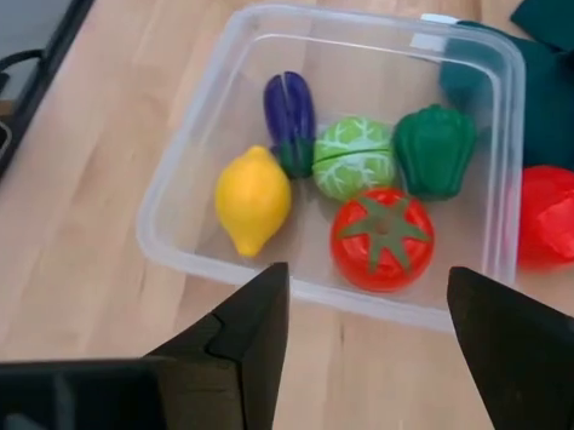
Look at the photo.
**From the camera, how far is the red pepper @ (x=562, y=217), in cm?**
It's roughly 19.1 cm from the lens.

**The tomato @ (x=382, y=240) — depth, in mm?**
The tomato @ (x=382, y=240) sits about 192 mm away.

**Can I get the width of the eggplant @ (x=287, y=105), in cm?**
Maybe 2.9 cm.

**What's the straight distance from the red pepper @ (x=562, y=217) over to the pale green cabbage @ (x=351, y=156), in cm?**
approx 11.1 cm

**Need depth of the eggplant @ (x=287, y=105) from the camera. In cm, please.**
About 24.1 cm.

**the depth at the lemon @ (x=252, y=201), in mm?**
Looks like 214 mm.

